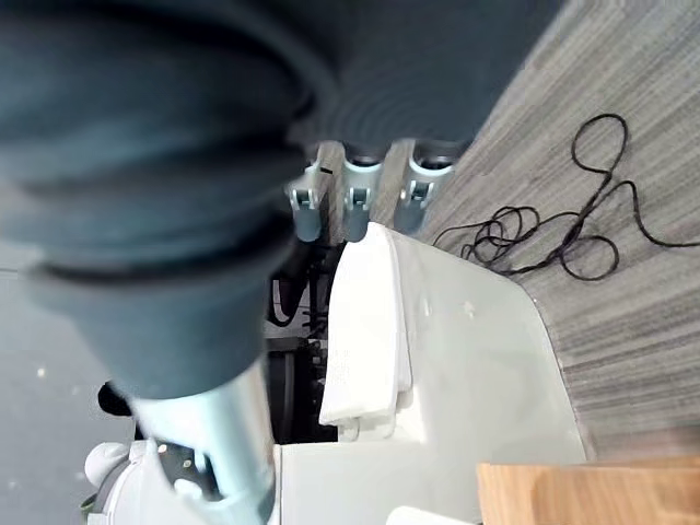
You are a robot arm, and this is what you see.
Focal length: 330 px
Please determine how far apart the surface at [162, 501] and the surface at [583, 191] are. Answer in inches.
About 33.1 inches.
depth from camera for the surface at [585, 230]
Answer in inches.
About 25.2 inches.
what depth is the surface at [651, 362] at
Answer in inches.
About 20.3 inches.
